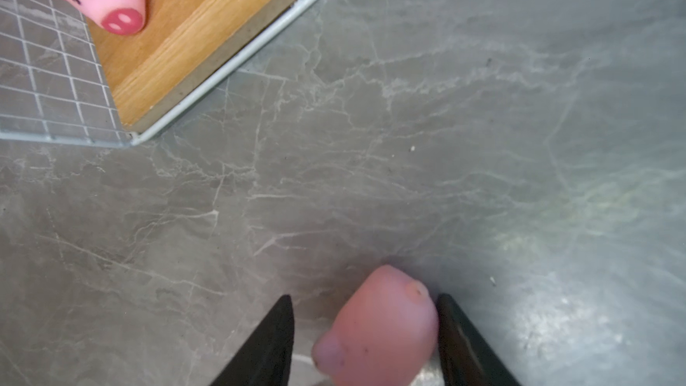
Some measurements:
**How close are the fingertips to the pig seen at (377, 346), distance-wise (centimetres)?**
Approx. 1.4 cm.

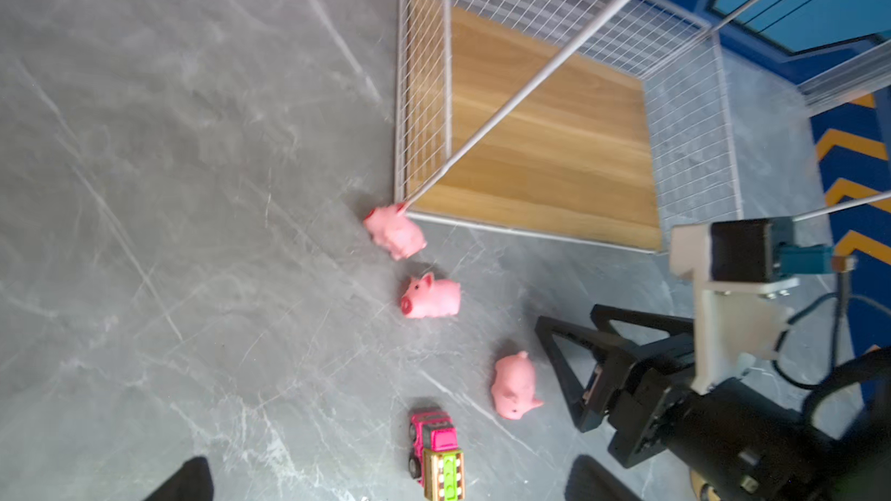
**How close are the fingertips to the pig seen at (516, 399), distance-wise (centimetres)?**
Approx. 21.3 cm.

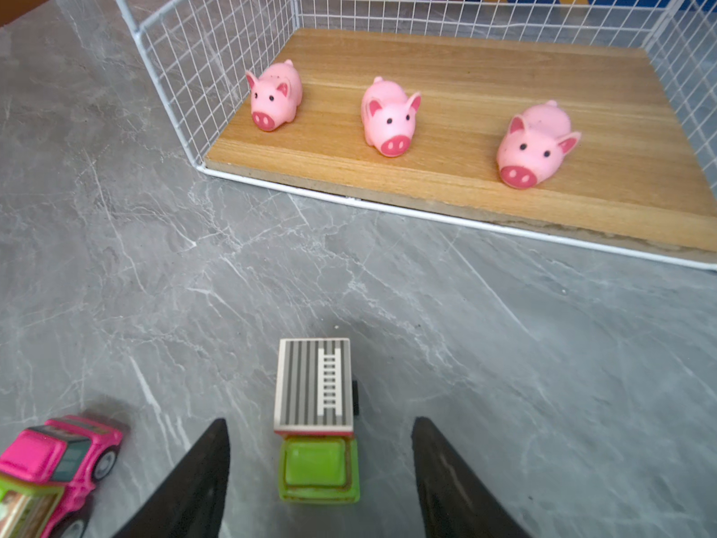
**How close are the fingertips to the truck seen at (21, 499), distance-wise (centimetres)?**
Approx. 9.7 cm.

